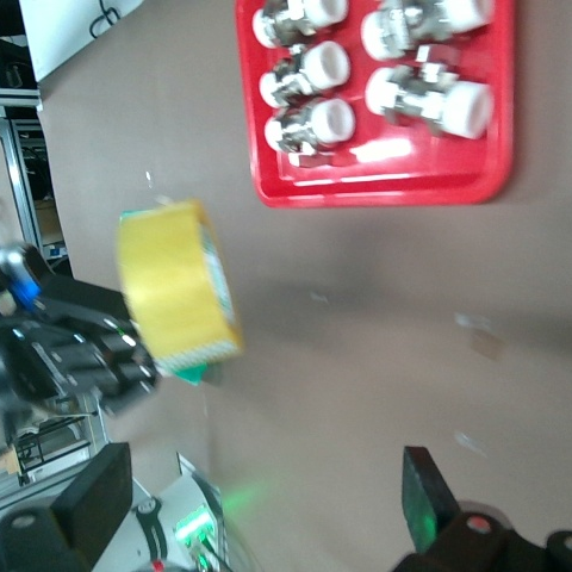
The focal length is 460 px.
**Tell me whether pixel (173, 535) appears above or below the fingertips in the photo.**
In the photo, pixel (173, 535) is below the fingertips.

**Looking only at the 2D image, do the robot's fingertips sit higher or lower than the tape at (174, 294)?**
The robot's fingertips are lower in the 2D image.

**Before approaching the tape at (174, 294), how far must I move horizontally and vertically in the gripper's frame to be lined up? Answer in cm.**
It's 7 cm left and 4 cm up.

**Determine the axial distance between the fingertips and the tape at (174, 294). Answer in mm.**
Still 123 mm.

